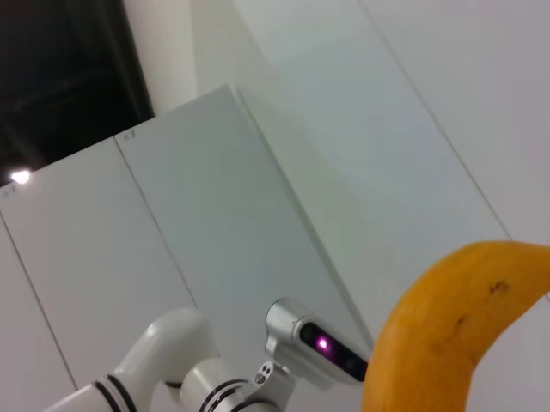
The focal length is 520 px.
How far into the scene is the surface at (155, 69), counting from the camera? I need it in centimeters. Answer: around 271cm
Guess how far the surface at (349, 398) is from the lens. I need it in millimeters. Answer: around 1331mm
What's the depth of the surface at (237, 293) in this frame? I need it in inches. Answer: around 55in
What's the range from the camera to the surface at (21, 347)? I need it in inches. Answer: around 55in
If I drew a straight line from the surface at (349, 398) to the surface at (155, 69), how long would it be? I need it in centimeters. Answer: around 201cm
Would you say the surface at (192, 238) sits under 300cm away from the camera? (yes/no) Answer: yes
